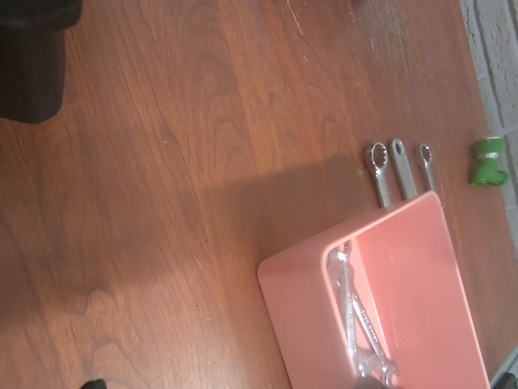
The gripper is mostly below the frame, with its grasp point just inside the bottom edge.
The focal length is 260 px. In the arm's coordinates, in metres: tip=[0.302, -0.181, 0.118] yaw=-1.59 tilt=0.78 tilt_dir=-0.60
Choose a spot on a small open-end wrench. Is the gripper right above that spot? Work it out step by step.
Small open-end wrench: pixel (375, 159)
Spot straight below the gripper: (164, 331)
Gap right in the picture ~ 0.254 m
Gap up in the picture ~ 0.172 m
Picture right, in the arm's axes = (cos(yaw), sin(yaw)) = (cos(-1.59), sin(-1.59)) = (-0.019, -1.000)
Picture up, in the arm's axes = (-sin(yaw), cos(yaw)) = (1.000, -0.019)
Move = gap right * picture right + gap up * picture up = 0.254 * (-0.019, -1.000) + 0.172 * (1.000, -0.019) = (0.167, -0.257) m
Goal = tip + move = (0.302, -0.181) + (0.167, -0.257) = (0.469, -0.438) m
Length of the move = sqrt(0.167**2 + (-0.257)**2) = 0.306 m
Lined up (within 0.02 m)? 0.306 >= 0.02, so no
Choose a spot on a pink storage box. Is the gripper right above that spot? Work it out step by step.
Pink storage box: pixel (409, 284)
Spot straight below the gripper: (164, 331)
Gap right in the picture ~ 0.232 m
Gap up in the picture ~ 0.028 m
Picture right, in the arm's axes = (cos(yaw), sin(yaw)) = (cos(-1.59), sin(-1.59)) = (-0.019, -1.000)
Picture up, in the arm's axes = (-sin(yaw), cos(yaw)) = (1.000, -0.019)
Move = gap right * picture right + gap up * picture up = 0.232 * (-0.019, -1.000) + 0.028 * (1.000, -0.019) = (0.024, -0.233) m
Goal = tip + move = (0.302, -0.181) + (0.024, -0.233) = (0.326, -0.414) m
Length of the move = sqrt(0.024**2 + (-0.233)**2) = 0.234 m
Lined up (within 0.02 m)? 0.234 >= 0.02, so no
